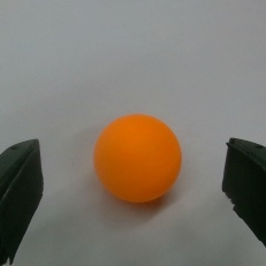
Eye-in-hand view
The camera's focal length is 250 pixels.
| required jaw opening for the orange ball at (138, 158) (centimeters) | 3.7 |
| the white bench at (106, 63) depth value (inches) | 6.8 |
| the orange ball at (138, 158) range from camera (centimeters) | 9.9 |
